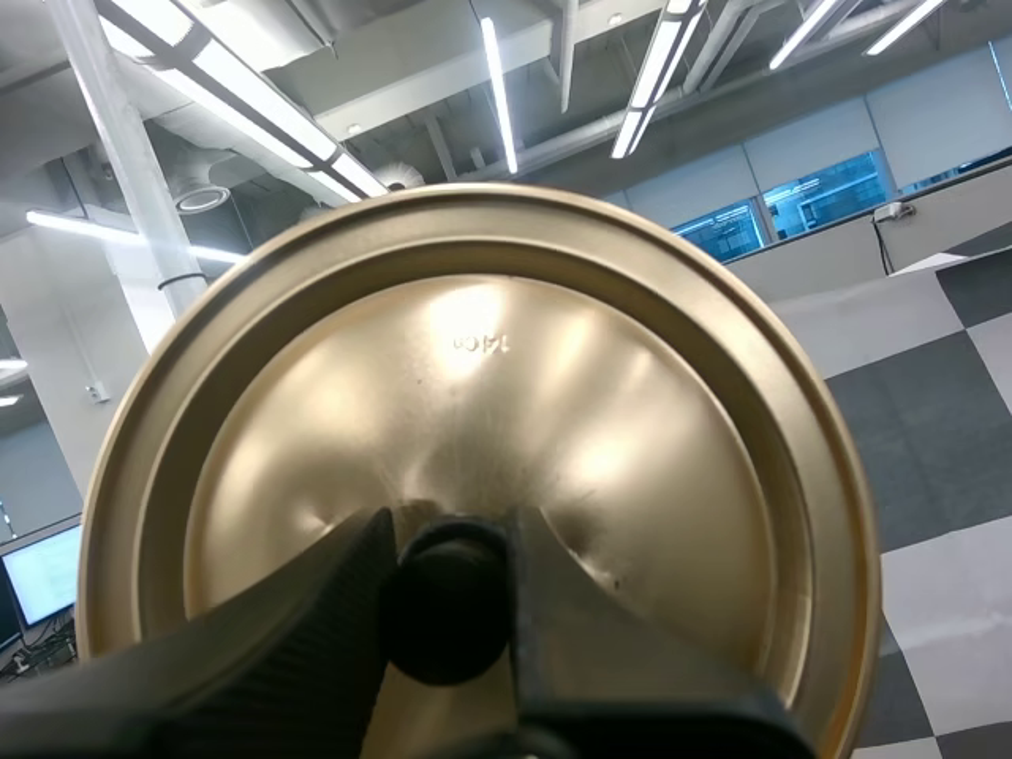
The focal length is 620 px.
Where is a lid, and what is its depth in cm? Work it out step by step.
Position in the image: (451, 348)
Edge pixels: (129, 397), (867, 497)
Apparent size = √((867 − 129)² + (497 − 397)²) = 745 px
Physical size ≈ 16.2 cm
Distance from the camera = focal length × physical size / apparent size = 620 × 16.2 / 745 = 13.5 cm
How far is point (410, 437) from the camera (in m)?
0.145
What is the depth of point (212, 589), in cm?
14.4
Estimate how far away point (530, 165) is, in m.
5.110
